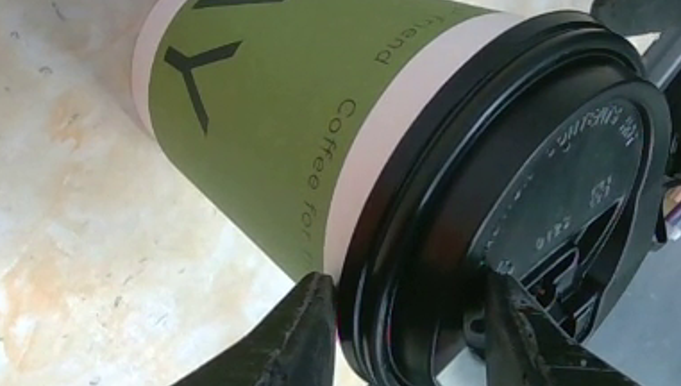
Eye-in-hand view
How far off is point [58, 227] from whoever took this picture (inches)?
About 8.6 inches
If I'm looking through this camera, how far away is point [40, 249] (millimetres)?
About 219 millimetres
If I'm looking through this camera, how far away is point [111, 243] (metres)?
About 0.234 metres
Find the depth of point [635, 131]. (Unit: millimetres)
About 152 millimetres
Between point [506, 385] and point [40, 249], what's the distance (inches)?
About 6.1 inches
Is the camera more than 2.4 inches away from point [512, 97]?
Yep
